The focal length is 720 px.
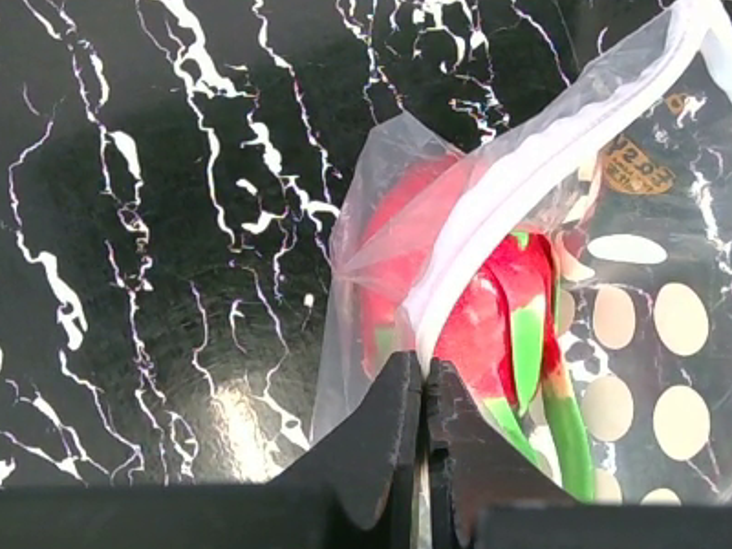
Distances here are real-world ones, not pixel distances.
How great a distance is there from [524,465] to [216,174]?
319mm

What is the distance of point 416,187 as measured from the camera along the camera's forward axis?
15.07 inches

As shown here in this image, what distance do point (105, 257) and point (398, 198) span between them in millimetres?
155

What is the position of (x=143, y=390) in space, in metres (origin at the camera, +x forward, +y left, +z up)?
(0.382, 0.115, -0.061)

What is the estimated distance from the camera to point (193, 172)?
1.264ft

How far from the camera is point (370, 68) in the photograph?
38.5cm

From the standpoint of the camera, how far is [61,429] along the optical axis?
15.06 inches

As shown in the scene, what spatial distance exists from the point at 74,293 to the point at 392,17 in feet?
0.728

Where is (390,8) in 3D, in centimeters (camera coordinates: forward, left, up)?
(38.6, -1.4, 14.3)

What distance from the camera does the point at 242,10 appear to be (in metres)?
0.387

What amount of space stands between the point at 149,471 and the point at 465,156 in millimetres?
234

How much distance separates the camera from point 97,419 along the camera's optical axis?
38.2 cm

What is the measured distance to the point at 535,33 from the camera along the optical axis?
38.4cm

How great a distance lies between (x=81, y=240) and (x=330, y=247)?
0.422 ft

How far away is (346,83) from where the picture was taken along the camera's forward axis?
0.385 metres

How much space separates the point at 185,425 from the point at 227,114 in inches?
6.48

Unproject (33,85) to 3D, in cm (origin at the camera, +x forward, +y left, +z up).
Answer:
(38.8, 17.1, 9.8)

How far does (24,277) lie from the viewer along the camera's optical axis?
38.5 cm
